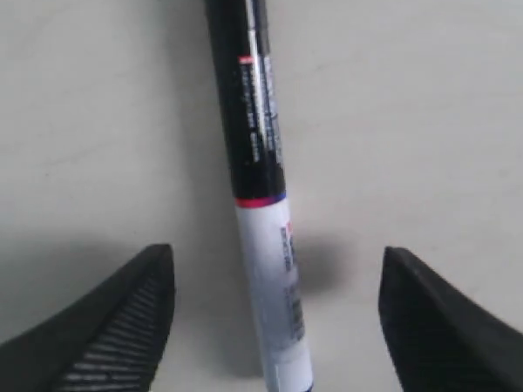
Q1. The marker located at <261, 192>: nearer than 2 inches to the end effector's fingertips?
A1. yes

